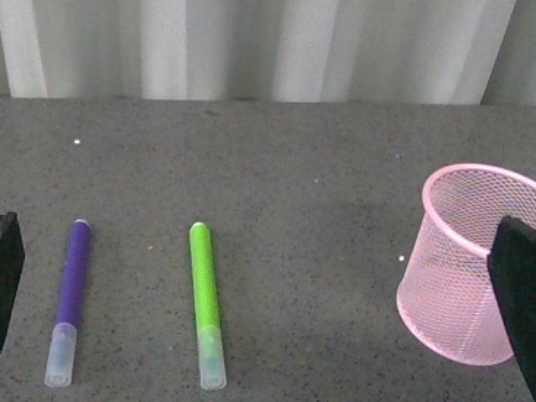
If the camera wanted to lean toward the purple pen at (72,290), which way would it lean, left or right?
=> left
From the camera's view, the purple pen at (72,290) is on which side of the cup at (454,319): left or right?
=> left
